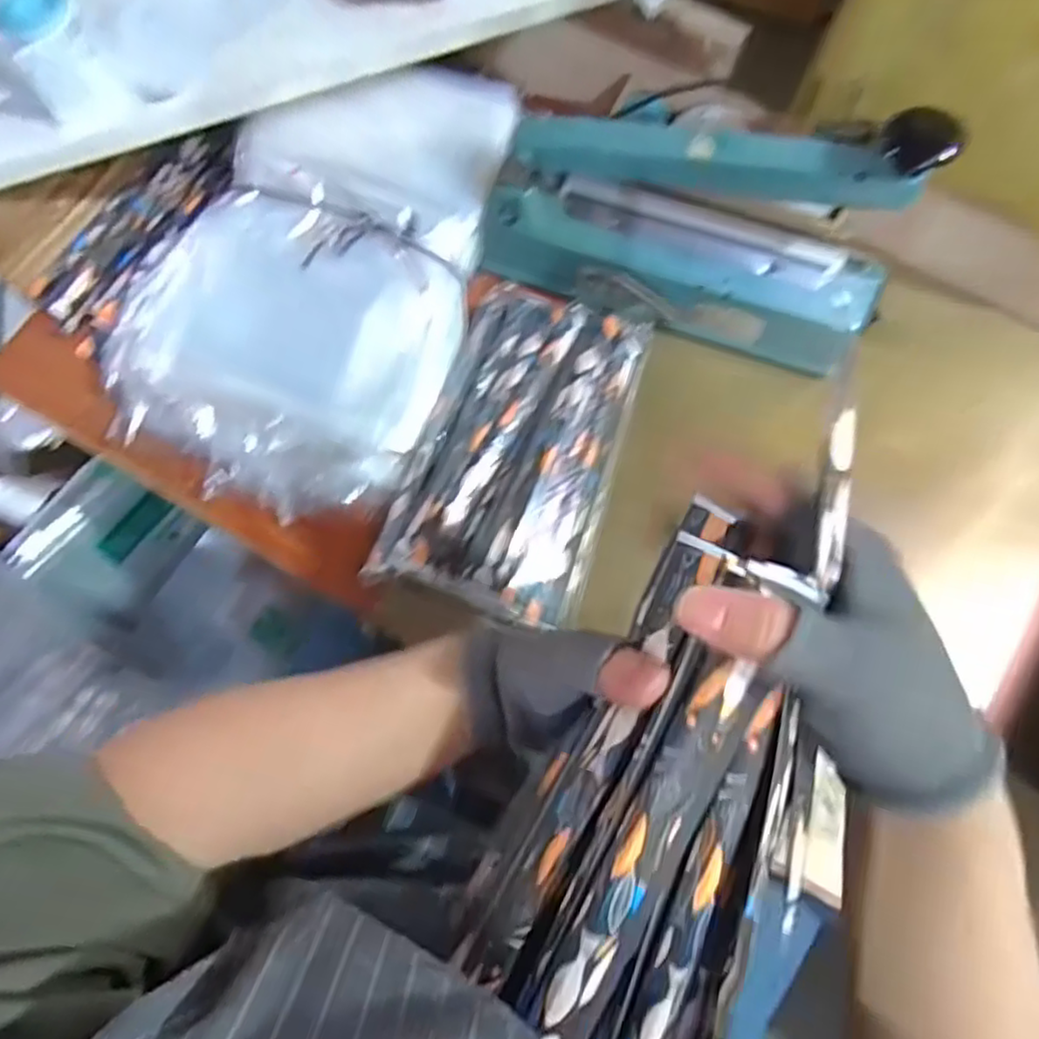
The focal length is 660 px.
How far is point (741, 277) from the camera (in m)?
0.442
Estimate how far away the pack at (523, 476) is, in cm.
49.5
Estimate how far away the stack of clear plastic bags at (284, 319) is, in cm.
52.6
